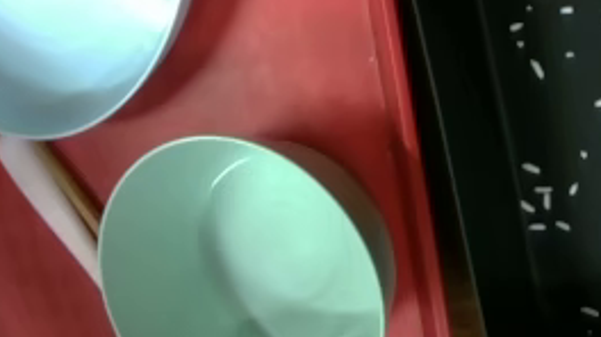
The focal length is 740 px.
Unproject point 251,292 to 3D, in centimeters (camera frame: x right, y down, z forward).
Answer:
(-2.0, 5.3, 32.4)

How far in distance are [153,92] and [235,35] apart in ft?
0.164

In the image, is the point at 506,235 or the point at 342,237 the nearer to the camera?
the point at 506,235

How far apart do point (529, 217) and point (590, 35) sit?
68mm

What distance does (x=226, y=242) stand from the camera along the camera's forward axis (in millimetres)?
322

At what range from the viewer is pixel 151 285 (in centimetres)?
31.1

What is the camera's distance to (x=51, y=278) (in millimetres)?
384

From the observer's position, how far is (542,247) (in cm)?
26.1

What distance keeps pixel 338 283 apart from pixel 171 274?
0.230ft

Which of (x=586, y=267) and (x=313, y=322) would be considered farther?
(x=313, y=322)

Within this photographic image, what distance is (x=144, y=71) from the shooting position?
29.8 cm

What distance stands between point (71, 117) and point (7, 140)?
5.2 centimetres

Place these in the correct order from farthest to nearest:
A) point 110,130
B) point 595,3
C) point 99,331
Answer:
point 99,331
point 110,130
point 595,3

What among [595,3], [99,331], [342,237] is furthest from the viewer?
[99,331]

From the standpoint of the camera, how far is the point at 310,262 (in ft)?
1.006

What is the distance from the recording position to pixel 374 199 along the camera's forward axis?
28.6 cm

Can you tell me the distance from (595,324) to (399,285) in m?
0.075

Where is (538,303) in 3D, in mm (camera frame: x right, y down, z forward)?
(88, 50, 265)

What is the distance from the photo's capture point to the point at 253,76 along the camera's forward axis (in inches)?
11.79

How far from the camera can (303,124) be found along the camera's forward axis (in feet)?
0.966

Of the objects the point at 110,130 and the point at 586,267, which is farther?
the point at 110,130

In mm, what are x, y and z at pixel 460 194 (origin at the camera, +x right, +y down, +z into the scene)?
(52, 8, 232)

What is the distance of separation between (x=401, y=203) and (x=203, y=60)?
0.332 feet
